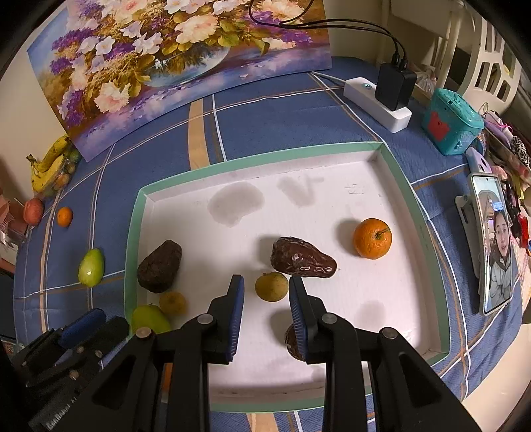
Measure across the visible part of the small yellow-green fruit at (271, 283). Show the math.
Physical size: about 2.4 cm
Opposite edges: (271, 272), (271, 302)
Size in pixels = 302 - 272 = 30 px
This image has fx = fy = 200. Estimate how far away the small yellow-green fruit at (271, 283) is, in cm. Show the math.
Depth = focal length * physical size / size in pixels = 200 * 2.4 / 30 = 16.0 cm
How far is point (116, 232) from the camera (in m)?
0.227
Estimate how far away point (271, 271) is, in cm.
18.0
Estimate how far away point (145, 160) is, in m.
0.269
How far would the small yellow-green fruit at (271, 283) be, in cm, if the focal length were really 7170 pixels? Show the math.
Depth = focal length * physical size / size in pixels = 7170 * 2.4 / 30 = 573.6 cm
